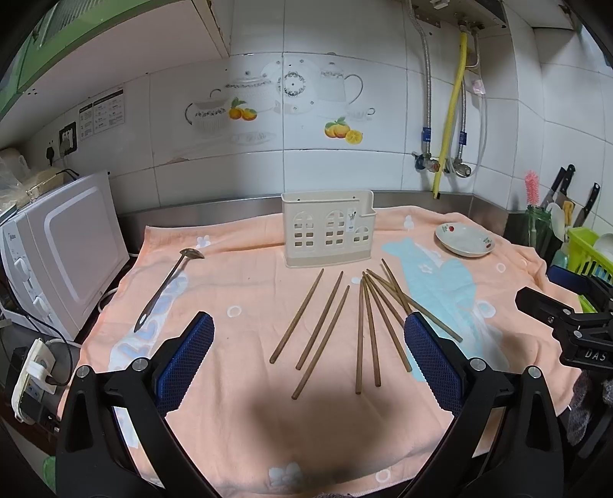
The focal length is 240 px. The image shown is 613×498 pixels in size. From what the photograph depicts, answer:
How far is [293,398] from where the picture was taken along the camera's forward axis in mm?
236

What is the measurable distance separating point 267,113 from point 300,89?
9.7cm

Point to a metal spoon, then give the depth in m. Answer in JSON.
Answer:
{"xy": [157, 295], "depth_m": 0.372}

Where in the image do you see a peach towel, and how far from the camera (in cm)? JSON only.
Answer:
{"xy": [237, 403], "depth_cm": 22.4}

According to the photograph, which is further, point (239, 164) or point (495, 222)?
point (495, 222)

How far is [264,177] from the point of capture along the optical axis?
21.61 inches

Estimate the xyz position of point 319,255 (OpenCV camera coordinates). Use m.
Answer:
(0.023, 0.017, 0.487)

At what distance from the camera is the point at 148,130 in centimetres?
42.2

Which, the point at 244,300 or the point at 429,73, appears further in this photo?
the point at 429,73

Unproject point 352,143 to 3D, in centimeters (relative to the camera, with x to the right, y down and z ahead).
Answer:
(10.9, -26.3, 54.7)

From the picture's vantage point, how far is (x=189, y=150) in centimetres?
47.5

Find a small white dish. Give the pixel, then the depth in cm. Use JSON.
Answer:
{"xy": [465, 238], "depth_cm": 58.5}

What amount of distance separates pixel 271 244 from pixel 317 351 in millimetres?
317

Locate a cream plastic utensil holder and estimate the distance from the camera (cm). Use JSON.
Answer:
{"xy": [326, 234], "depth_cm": 46.7}

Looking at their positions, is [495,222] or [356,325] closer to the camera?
[356,325]

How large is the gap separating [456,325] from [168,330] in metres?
0.472

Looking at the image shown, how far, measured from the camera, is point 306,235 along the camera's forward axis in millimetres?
461

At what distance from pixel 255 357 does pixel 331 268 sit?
0.256m

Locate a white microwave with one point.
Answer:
(66, 248)

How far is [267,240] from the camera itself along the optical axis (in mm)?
556

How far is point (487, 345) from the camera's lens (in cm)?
27.4

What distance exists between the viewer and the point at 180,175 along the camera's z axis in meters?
0.498
